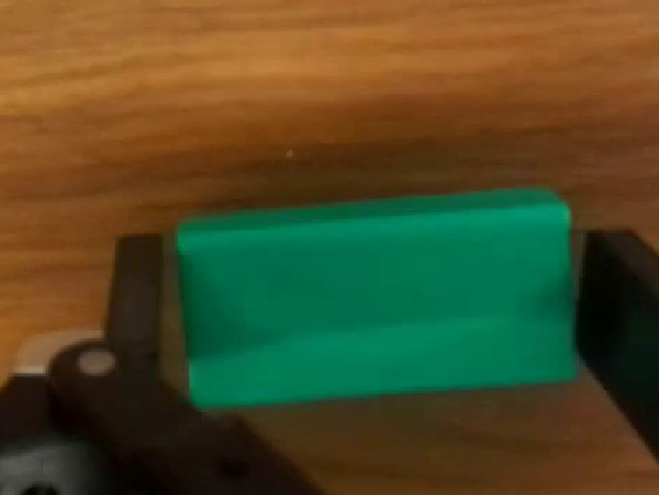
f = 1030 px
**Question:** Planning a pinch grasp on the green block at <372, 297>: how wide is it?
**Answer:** 1.2 inches

